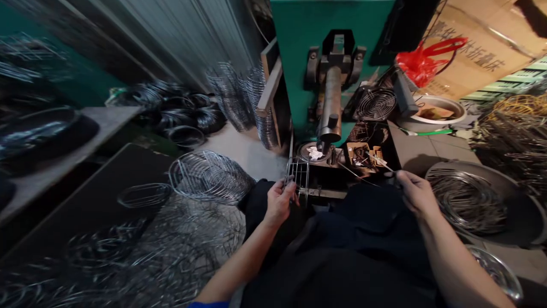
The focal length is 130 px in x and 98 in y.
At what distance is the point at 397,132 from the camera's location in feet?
2.154

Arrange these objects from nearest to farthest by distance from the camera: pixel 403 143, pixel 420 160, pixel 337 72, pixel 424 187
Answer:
pixel 424 187 < pixel 337 72 < pixel 420 160 < pixel 403 143

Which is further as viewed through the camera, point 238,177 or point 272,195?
point 238,177

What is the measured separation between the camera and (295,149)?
947 millimetres

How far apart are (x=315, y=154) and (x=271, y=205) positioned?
573mm

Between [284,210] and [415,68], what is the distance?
695mm

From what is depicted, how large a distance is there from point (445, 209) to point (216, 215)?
1213 mm

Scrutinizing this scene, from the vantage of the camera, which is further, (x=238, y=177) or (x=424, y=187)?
(x=238, y=177)

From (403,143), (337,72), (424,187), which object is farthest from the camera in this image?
(403,143)

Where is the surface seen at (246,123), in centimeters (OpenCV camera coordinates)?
(-22.5, -36.2, 129.3)

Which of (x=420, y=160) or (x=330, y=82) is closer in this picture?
(x=330, y=82)

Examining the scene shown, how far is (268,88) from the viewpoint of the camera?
41.2cm

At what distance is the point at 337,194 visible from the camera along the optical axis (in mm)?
752

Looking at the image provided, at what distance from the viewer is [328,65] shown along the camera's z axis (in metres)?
0.347

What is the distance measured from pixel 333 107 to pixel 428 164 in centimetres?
75.9

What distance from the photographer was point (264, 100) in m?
0.392

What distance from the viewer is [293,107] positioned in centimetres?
63.5

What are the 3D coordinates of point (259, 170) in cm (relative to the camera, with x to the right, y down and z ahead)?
(-9.3, 16.1, 107.4)

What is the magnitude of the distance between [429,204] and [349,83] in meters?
0.473

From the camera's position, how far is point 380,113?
45.0cm

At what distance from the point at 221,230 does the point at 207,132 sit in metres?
1.059

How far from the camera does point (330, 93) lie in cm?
28.8

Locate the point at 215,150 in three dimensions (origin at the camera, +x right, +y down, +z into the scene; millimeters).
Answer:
(-482, -41, 1313)
